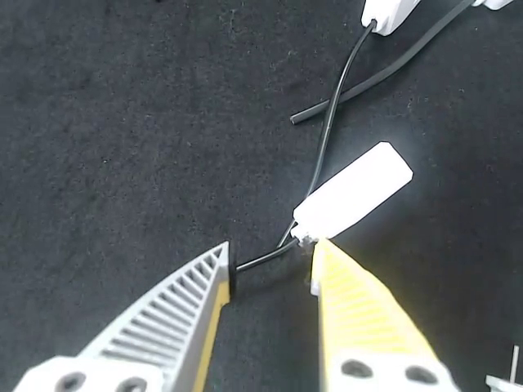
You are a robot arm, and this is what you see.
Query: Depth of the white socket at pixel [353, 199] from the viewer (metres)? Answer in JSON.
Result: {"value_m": 0.158}
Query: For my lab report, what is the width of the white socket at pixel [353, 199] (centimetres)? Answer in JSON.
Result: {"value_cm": 2.1}
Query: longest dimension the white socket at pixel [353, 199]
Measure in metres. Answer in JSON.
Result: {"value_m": 0.057}
